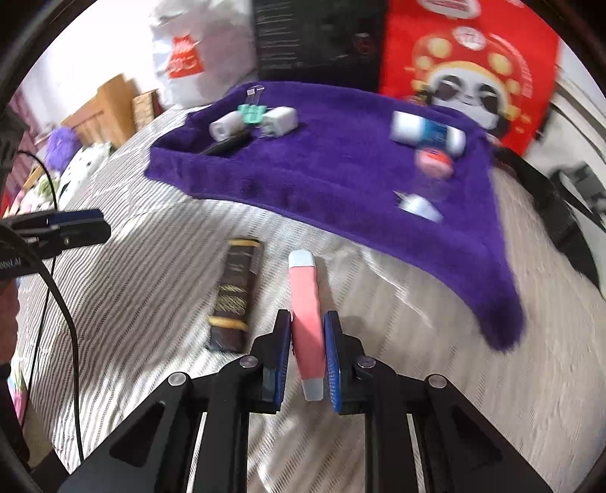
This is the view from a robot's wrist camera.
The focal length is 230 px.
### Camera distance of the purple towel located at column 340, row 159?
207 mm.

### I'd like the distance from the camera to the spot at column 506, row 245.
155 mm.

### Depth to the spot at column 402, row 369, please.
115 mm.

### The spot at column 347, row 351 vs the spot at column 307, row 174, which is nearer the lens?
The spot at column 347, row 351.

### Need depth of the spot at column 351, row 411 from the camera.
64 mm.

### How distant is the spot at column 347, row 351 from the purple towel located at column 340, row 159?
179 mm.

### What's the range from the camera to the spot at column 376, row 269?
150 mm.

